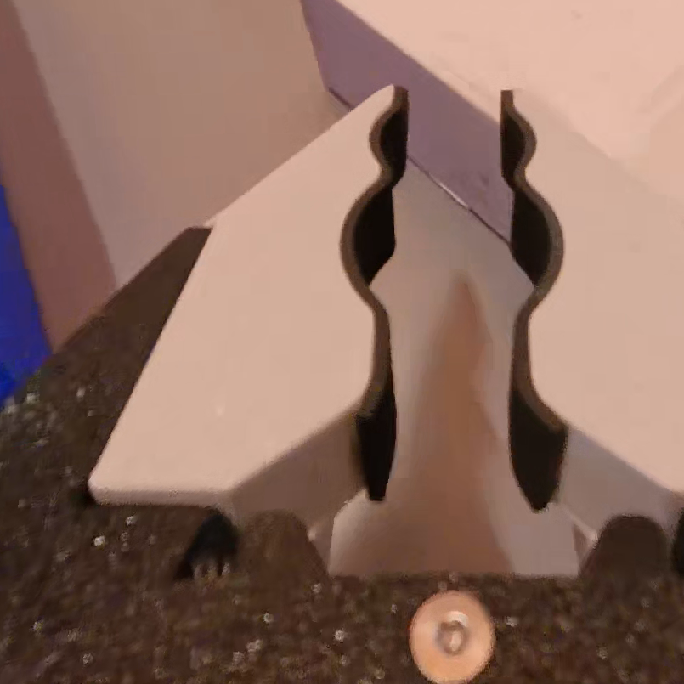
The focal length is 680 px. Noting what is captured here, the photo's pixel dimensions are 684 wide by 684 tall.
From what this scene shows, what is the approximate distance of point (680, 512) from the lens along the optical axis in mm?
64

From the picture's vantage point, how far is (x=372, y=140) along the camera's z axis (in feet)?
0.36

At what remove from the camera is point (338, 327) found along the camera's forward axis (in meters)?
0.08

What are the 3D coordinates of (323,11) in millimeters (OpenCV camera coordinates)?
(-6, -97, 187)

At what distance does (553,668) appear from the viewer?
5.4 centimetres

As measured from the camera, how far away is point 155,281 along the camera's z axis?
3.65 inches

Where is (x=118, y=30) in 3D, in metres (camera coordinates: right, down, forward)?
(-0.083, -0.117, 0.250)

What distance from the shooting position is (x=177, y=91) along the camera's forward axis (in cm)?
23.8

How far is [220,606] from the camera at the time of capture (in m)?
0.06

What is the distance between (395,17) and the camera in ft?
0.56

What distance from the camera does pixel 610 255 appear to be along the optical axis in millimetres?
87
